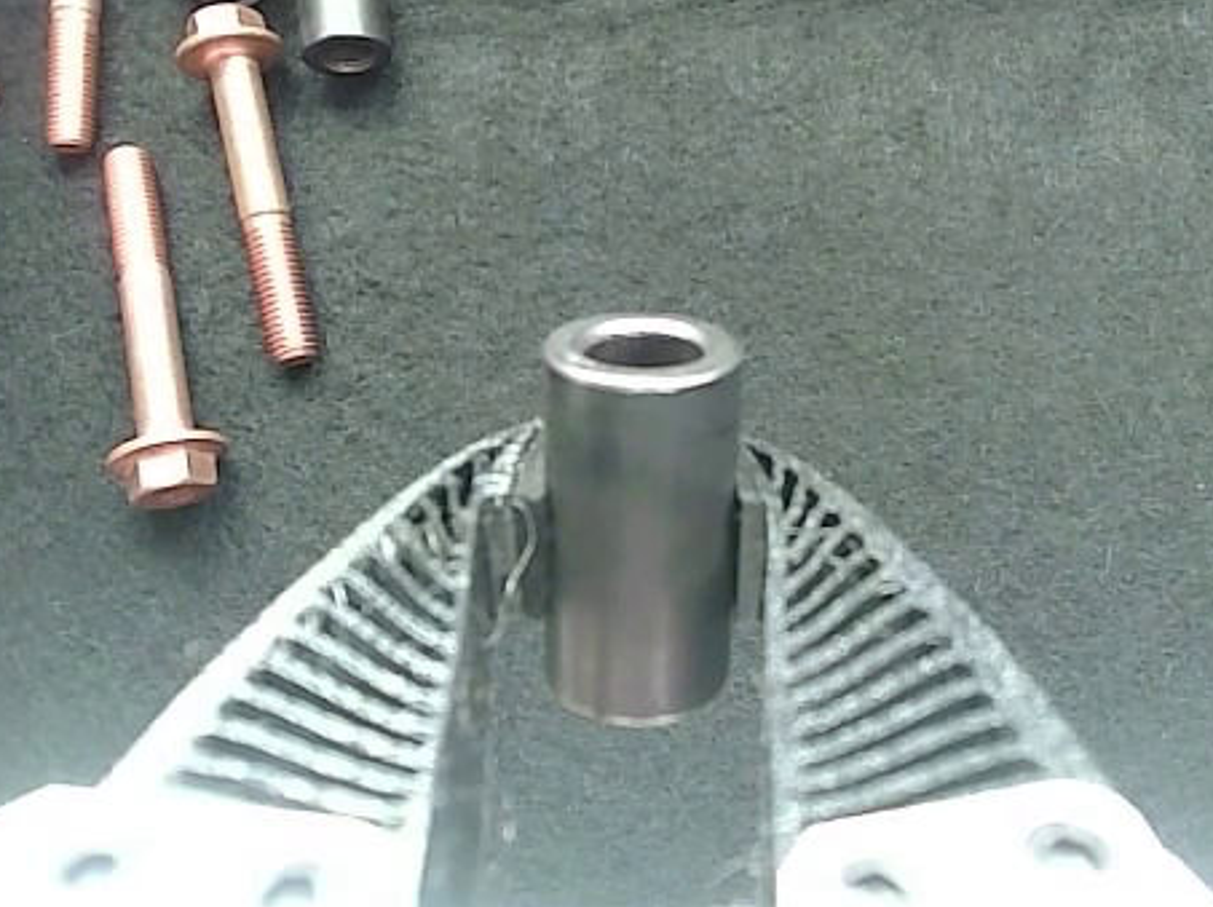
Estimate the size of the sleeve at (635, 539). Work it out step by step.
Real size ≈ 4.0 cm
Endpoints: (627, 726), (645, 317)
Size in the image = √((645 − 627)² + (726 − 317)²) = 409 px
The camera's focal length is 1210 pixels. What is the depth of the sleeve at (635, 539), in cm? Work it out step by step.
Distance = focal length × real size / size in the image = 1210 × 4.0 / 409 = 11.8 cm
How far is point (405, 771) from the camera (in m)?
0.085
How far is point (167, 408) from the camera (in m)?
0.232
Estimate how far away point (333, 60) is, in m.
0.259
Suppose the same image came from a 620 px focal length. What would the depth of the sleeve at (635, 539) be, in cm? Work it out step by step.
Distance = focal length × real size / size in the image = 620 × 4.0 / 409 = 6.1 cm
